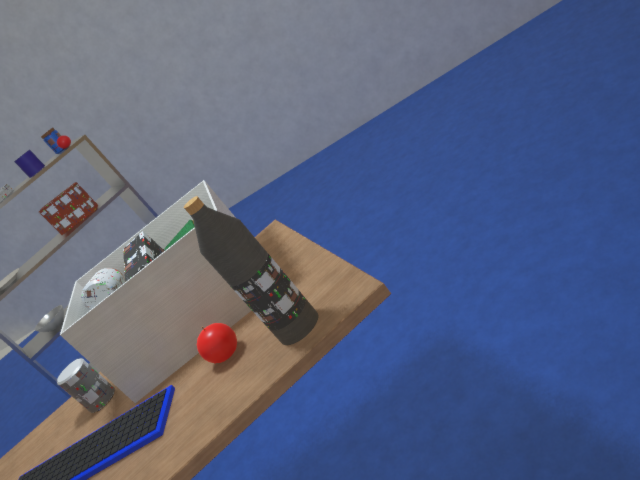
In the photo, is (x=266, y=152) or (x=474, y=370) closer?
(x=474, y=370)

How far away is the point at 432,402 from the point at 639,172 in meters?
1.116

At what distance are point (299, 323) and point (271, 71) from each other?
3.536 meters

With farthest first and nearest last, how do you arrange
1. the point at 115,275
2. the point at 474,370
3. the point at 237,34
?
the point at 237,34
the point at 474,370
the point at 115,275

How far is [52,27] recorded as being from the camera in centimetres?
430.2

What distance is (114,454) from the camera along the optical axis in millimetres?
1178

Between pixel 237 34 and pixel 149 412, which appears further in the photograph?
pixel 237 34

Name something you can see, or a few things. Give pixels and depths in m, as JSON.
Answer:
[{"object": "keyboard", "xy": [108, 442], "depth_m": 1.227}, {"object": "jar", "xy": [101, 286], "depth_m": 1.368}]

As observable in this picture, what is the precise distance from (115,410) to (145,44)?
3.517 meters

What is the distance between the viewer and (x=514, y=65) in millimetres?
3666

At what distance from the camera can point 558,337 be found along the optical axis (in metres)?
1.850

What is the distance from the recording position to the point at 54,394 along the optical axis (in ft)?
13.361

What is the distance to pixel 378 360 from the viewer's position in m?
2.286

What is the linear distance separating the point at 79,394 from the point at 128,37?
3.496 m

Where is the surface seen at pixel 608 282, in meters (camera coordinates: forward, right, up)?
(1.899, 0.881, -0.130)

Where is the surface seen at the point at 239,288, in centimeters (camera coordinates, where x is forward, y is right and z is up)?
(107.1, -13.9, -8.4)

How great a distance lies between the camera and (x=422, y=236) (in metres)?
2.784

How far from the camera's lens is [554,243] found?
2.195 metres
